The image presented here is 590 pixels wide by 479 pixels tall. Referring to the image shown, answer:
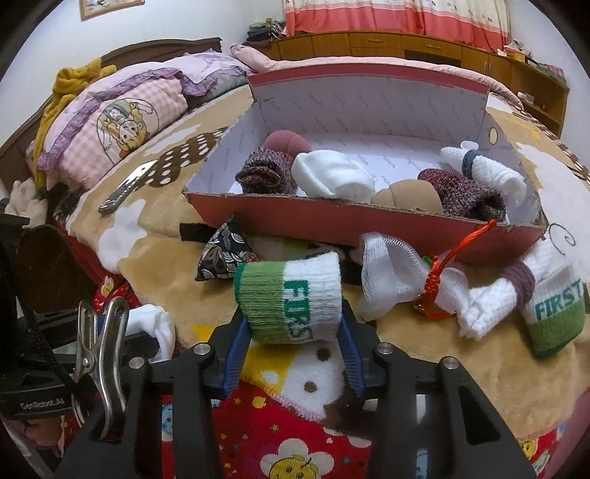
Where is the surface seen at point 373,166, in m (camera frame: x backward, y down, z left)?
(-0.200, -0.078, -0.075)

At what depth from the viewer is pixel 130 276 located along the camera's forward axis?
171mm

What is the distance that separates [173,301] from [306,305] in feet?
0.391

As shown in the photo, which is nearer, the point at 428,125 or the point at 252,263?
the point at 252,263

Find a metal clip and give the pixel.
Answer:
[101,339]

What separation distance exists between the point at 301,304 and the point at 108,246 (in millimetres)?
338

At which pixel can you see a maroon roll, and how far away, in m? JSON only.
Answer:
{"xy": [264, 175], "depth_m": 0.142}

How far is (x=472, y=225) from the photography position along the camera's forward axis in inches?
3.78

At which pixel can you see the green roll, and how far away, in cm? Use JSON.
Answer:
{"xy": [291, 300], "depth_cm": 9.8}

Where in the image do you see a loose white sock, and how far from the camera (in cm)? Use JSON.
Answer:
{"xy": [387, 276], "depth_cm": 11.0}

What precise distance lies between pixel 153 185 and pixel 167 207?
4.03 inches

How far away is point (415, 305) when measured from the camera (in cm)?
11.8

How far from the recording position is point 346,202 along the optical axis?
0.392 feet

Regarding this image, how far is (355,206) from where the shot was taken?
0.118 m

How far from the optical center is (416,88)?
0.165m

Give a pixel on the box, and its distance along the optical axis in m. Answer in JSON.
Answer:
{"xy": [332, 217], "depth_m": 0.133}

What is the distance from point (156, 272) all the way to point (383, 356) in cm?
19.5

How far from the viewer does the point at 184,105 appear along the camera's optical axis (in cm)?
76.2

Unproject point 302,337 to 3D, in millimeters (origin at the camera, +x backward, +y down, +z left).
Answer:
(-106, 44, -3)

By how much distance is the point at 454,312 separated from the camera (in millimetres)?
107

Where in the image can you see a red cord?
(433, 278)

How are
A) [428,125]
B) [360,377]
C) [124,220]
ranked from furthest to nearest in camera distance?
[124,220] → [428,125] → [360,377]

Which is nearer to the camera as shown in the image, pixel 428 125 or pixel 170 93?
pixel 428 125
